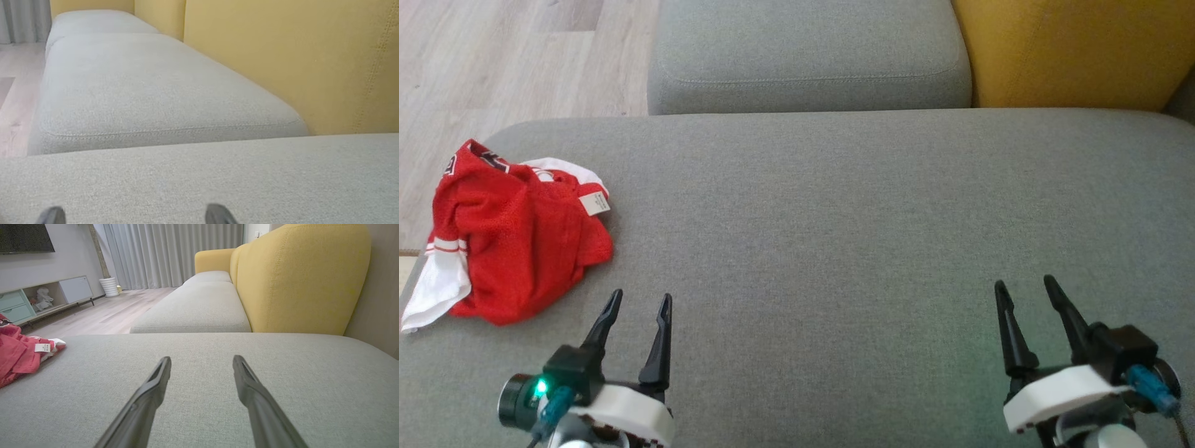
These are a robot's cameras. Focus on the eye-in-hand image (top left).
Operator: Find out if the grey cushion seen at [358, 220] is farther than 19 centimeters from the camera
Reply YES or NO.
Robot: YES
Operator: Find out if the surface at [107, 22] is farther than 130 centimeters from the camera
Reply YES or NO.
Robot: YES
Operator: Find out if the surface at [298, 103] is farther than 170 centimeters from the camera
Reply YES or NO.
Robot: NO
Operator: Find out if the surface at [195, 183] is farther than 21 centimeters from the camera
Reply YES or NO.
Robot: YES
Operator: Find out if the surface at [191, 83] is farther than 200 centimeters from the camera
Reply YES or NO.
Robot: NO
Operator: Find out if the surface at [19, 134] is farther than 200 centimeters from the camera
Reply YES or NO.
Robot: NO
